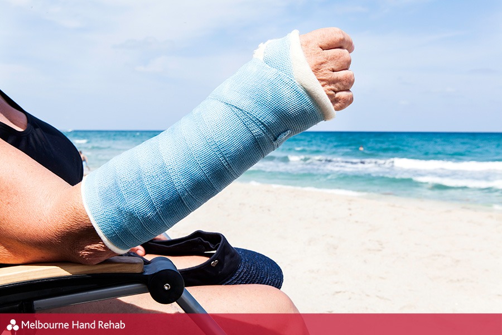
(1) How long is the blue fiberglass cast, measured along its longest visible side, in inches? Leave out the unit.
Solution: 9.8
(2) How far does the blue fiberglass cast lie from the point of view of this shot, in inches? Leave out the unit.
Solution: 25.9
